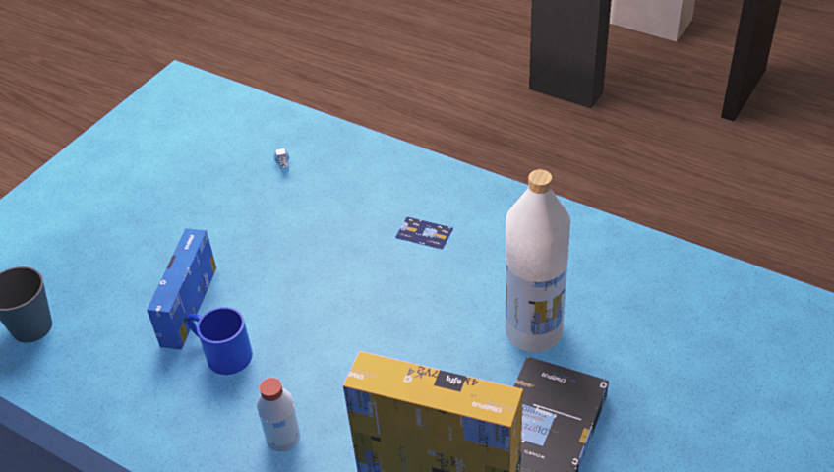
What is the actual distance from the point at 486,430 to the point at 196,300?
2.157 feet

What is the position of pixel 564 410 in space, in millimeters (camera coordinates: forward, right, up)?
(1444, 203, -241)

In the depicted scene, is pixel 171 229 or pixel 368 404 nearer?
pixel 368 404

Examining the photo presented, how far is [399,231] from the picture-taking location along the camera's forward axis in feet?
5.769

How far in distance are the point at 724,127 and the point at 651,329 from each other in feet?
4.793

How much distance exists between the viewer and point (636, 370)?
1.529 metres

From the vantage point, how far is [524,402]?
1.456 metres

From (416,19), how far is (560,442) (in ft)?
7.130

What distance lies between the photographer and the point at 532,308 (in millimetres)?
1494

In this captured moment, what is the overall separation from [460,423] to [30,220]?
3.322 feet

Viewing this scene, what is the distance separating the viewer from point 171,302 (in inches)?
61.13

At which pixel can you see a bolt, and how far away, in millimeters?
[282, 159], 1877 millimeters

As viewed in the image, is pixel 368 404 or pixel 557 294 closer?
pixel 368 404

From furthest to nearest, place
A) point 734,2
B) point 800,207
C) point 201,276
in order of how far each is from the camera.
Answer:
point 734,2
point 800,207
point 201,276

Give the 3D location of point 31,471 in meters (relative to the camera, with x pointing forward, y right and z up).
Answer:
(0.947, -0.349, -0.213)

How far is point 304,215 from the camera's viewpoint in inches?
70.83

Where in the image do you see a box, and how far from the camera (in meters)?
(182, 288), 1.581 meters

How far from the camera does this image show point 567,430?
1420 mm

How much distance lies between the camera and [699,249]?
169.4 centimetres
